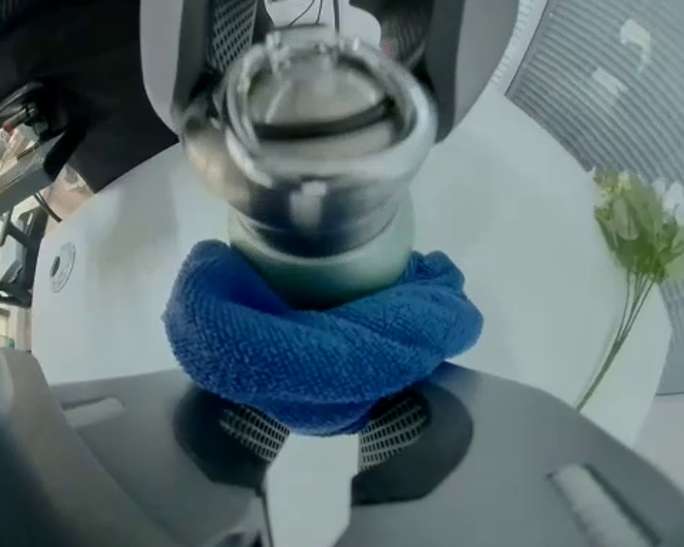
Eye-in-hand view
**Question:** What is the distance between point <498, 299> and point <159, 215>, measured point to point? Answer in centimeters.
**Answer:** 32.4 centimetres

**Question:** Find the distance between point <504, 295> and point <455, 198>. Answer in centimeters.
**Answer:** 9.5 centimetres

**Question:** I need the depth offset of point <159, 215> relative to point <498, 299>, please. Answer in centimeters.
**Answer:** 2.7 centimetres

**Question:** What depth would a depth sensor at the camera report for point <484, 344>? Answer in centimeters.
**Answer:** 14.3 centimetres

**Question:** How far apart, point to point, are point <193, 221> and point <484, 344>? Answer in centimeters.
**Answer:** 26.6 centimetres

**Question:** how much behind point <504, 295> is point <455, 198>
Answer in centimeters.
**Answer:** 2.8 centimetres

